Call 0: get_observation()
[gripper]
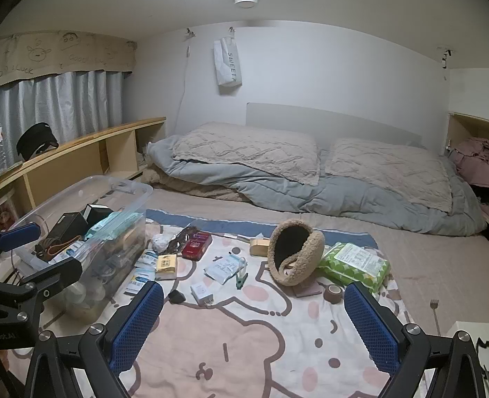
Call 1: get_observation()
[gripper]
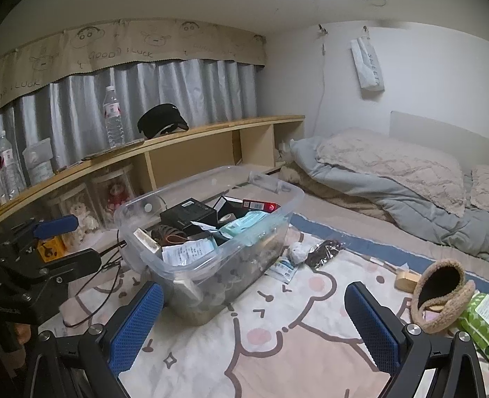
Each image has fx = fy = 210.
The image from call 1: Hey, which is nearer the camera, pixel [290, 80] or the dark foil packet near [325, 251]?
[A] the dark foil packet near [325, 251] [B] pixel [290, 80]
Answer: [A]
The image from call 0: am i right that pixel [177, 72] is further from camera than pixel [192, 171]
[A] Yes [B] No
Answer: [A]
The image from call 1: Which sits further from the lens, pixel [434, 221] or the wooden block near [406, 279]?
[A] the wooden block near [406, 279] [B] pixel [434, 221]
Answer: [B]
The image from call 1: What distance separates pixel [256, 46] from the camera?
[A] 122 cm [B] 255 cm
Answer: [A]
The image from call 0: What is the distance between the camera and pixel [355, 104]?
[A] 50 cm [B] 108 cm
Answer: [B]
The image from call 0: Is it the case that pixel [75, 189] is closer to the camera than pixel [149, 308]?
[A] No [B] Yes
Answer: [A]
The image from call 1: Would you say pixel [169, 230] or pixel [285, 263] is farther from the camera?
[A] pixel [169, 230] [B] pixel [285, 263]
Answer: [B]
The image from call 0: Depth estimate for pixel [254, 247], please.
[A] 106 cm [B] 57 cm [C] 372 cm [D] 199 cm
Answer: [B]
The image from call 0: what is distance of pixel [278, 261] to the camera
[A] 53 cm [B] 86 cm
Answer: [A]
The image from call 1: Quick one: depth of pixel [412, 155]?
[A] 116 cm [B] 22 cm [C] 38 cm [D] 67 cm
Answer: [D]
